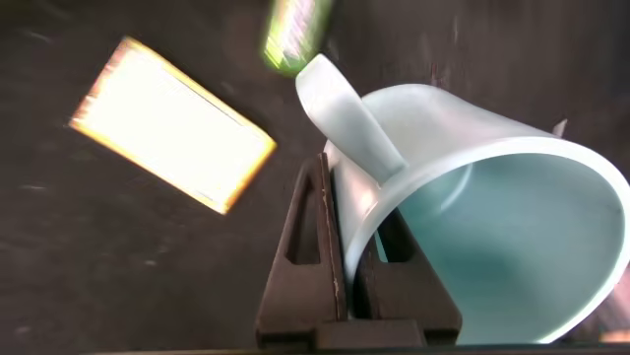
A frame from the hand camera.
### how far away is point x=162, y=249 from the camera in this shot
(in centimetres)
Approximately 22.4 centimetres.

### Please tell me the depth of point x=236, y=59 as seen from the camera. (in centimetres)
Roughly 21.1 centimetres from the viewpoint.

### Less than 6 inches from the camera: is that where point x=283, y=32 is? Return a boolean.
false

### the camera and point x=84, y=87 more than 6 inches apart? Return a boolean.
true

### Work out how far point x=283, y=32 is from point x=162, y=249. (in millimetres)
roughly 169 millimetres

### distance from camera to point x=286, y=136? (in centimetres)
Around 23.0 centimetres.

